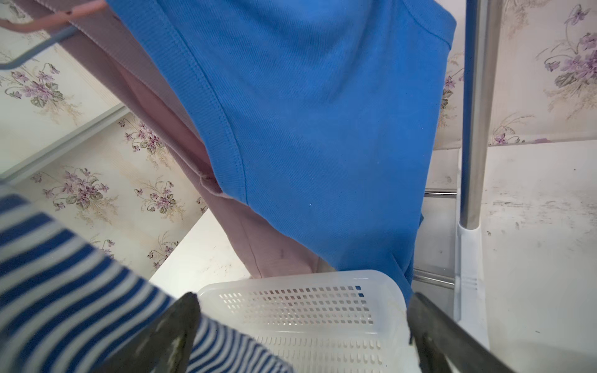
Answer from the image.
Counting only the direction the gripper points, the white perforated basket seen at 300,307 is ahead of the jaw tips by 6 in.
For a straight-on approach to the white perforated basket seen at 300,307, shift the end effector 0 in left and 9 in down.
